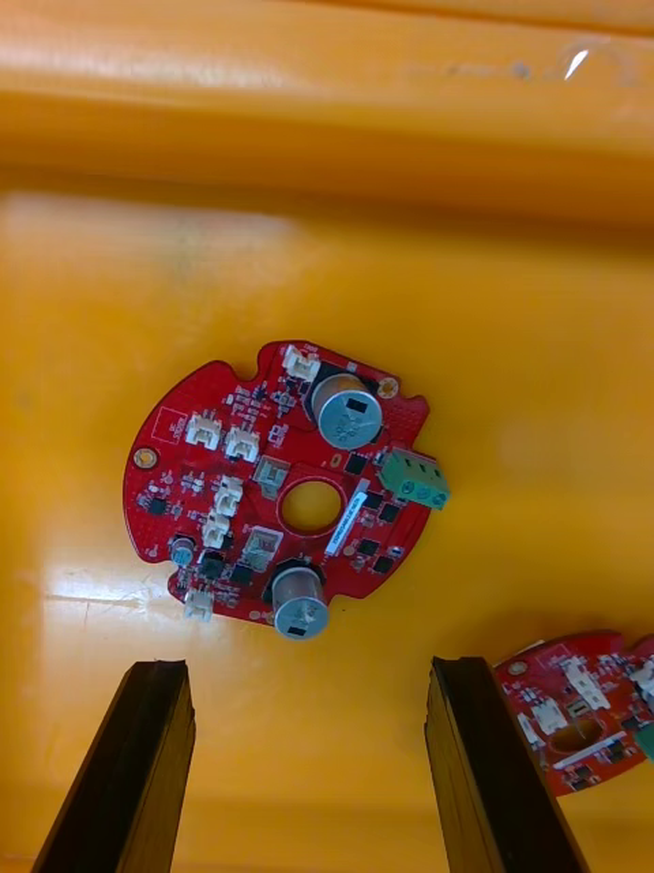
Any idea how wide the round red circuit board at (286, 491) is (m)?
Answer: 0.092 m.
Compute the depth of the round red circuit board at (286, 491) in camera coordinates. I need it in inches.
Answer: 6.2 in.
